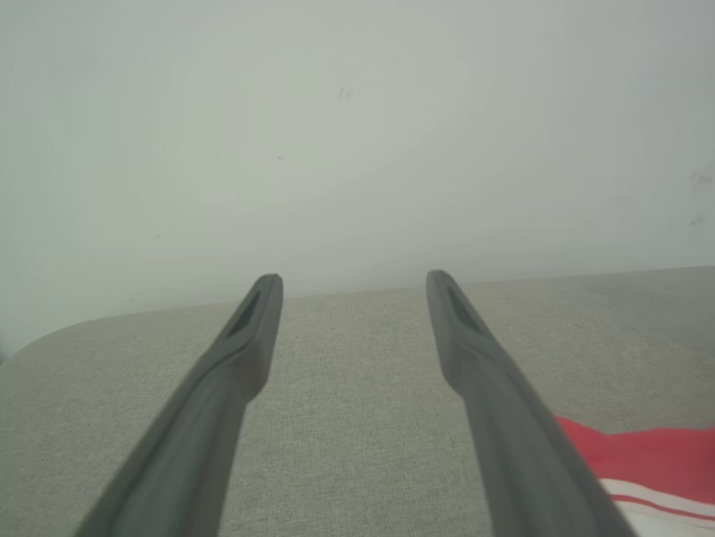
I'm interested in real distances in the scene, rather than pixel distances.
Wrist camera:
[INFO] the point at (567, 412) to the point at (526, 138) straight line: 48.0 cm
[INFO] the point at (611, 302) vs the point at (369, 278) farther: the point at (369, 278)
[INFO] the point at (526, 138) observed depth: 60.4 cm
[INFO] camera depth of the point at (567, 412): 28.7 cm
[INFO] depth reading for the point at (141, 92): 51.3 cm
